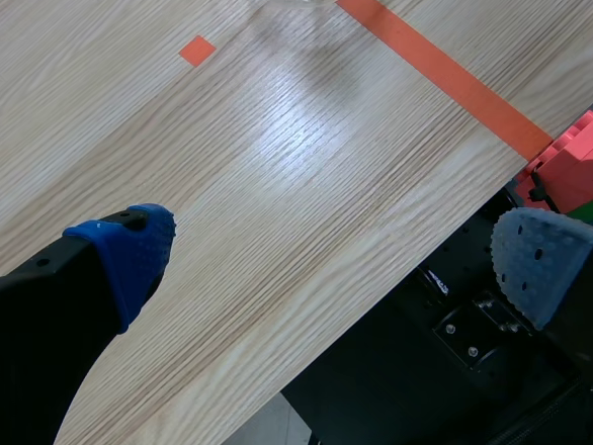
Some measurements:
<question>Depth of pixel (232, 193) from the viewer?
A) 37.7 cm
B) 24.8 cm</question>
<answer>B</answer>
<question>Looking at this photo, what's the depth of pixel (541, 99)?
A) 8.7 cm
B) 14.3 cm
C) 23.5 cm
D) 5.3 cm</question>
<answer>C</answer>
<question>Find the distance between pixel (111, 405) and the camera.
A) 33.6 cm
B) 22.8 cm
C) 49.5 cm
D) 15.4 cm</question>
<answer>B</answer>
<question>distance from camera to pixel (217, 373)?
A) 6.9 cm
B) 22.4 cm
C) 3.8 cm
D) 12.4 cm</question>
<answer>B</answer>
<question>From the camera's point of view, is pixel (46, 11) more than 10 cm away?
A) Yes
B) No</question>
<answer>A</answer>
